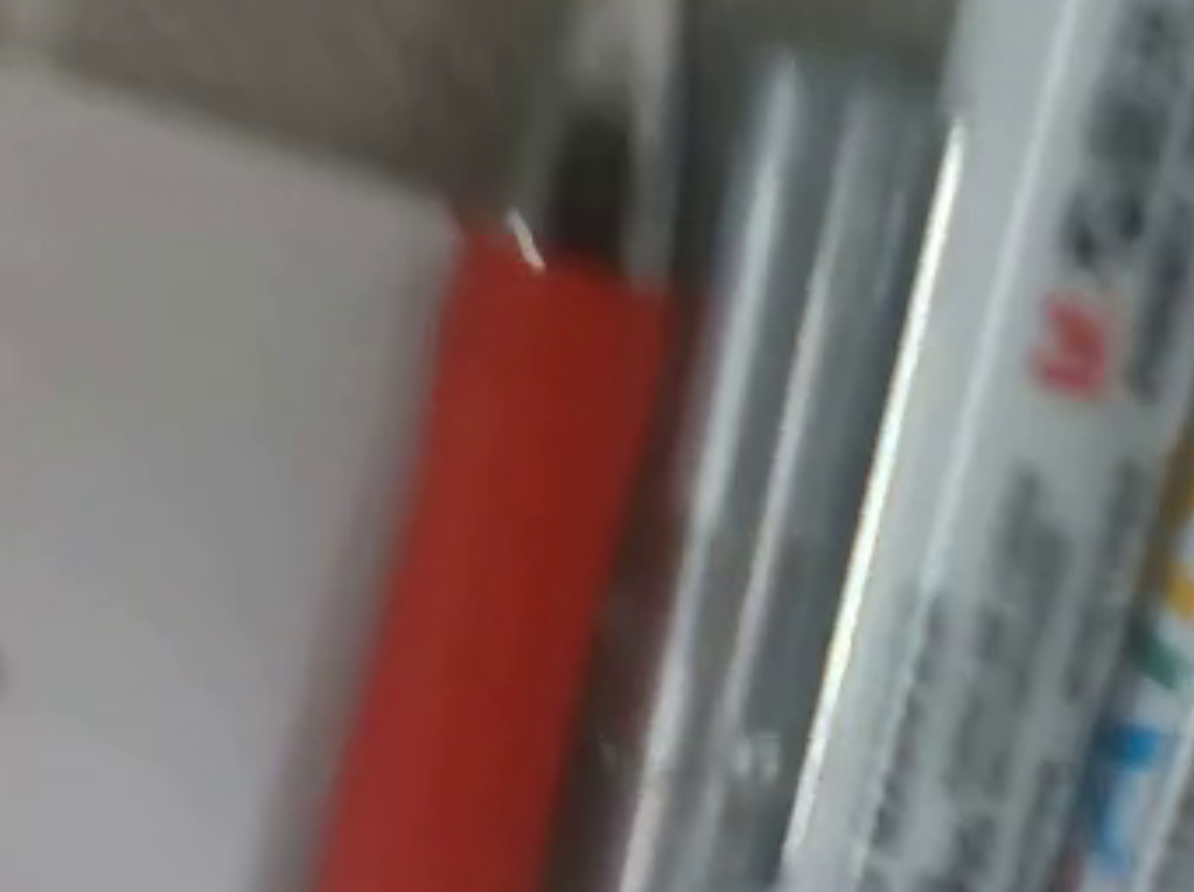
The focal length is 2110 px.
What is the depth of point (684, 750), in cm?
11.9
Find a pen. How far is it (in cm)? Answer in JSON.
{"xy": [554, 316], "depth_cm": 11.2}
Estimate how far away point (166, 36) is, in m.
0.113
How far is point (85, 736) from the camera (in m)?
0.126
